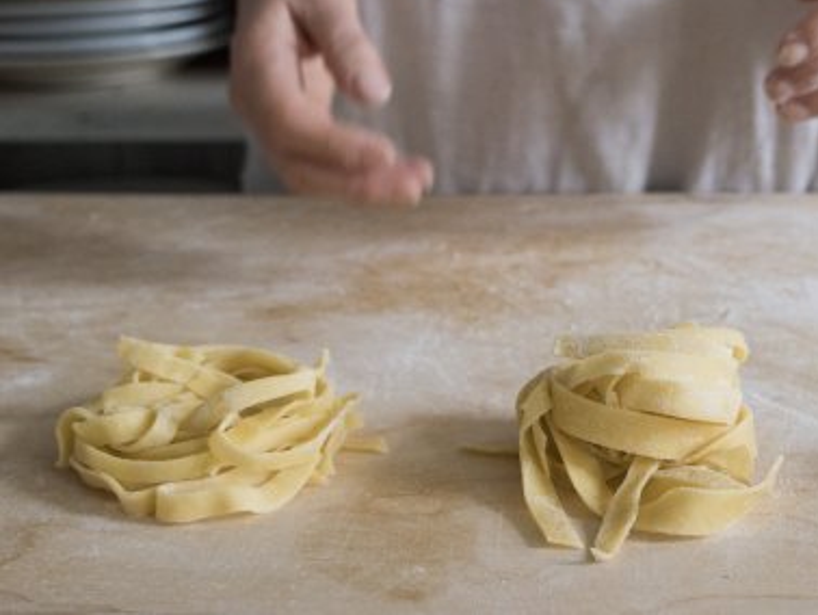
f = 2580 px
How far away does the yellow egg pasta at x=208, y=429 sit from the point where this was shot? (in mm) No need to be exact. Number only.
961
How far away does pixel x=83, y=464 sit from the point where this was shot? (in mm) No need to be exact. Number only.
946
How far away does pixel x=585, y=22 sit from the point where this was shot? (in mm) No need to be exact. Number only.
1257
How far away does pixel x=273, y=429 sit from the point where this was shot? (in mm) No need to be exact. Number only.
949
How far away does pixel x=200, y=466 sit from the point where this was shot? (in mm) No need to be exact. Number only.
939
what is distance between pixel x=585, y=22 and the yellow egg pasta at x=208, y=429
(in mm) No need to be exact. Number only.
367
